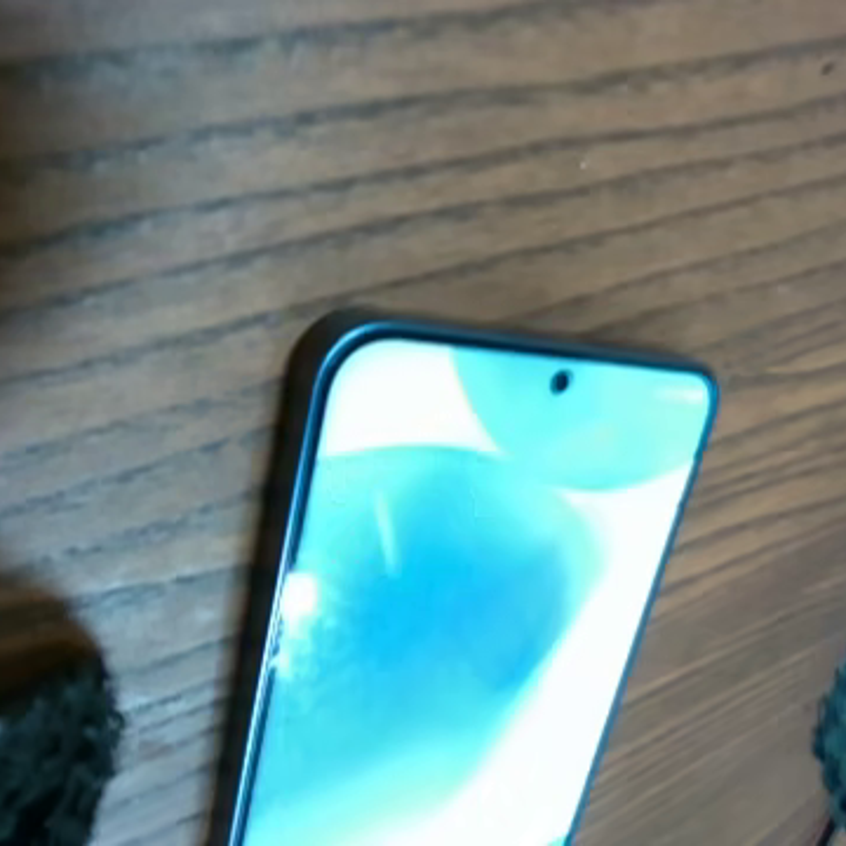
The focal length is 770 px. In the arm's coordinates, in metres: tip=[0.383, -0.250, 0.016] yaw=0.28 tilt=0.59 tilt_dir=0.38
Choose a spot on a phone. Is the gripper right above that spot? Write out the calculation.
Phone: pixel (485, 466)
Where the gripper would land: (391, 606)
Offset right in the picture ≈ 0.016 m
Offset up in the picture ≈ 0.019 m
Picture right, in the arm's axes = (cos(yaw), sin(yaw)) = (cos(0.28), sin(0.28)) = (0.961, 0.276)
Picture up, in the arm's axes = (-sin(yaw), cos(yaw)) = (-0.276, 0.961)
Move = offset right × picture right + offset up × picture up = 0.016 × (0.961, 0.276) + 0.019 × (-0.276, 0.961) = (0.010, 0.023) m
Target = tip + move = (0.383, -0.250) + (0.010, 0.023) = (0.393, -0.227) m
Distance to move = √(0.010² + 0.023²) = 0.025 m
Lined up (within 0.02 m)? 0.025 ≥ 0.02, so no
